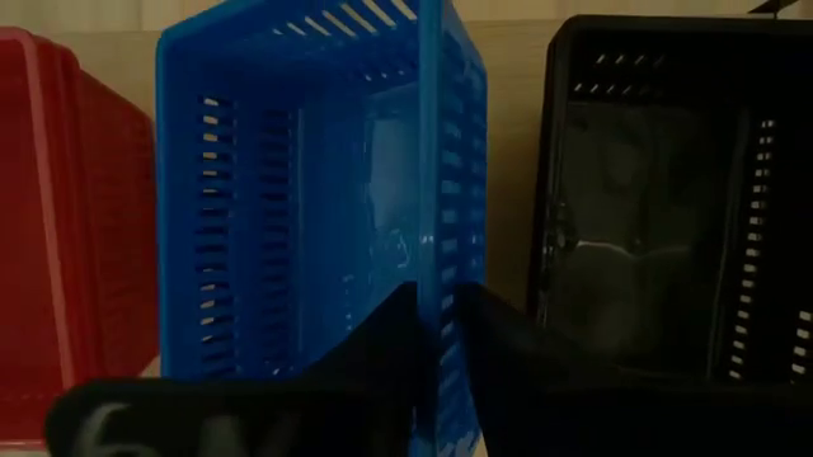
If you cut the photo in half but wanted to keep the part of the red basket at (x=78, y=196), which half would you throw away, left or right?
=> right
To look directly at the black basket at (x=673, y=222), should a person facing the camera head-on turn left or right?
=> left
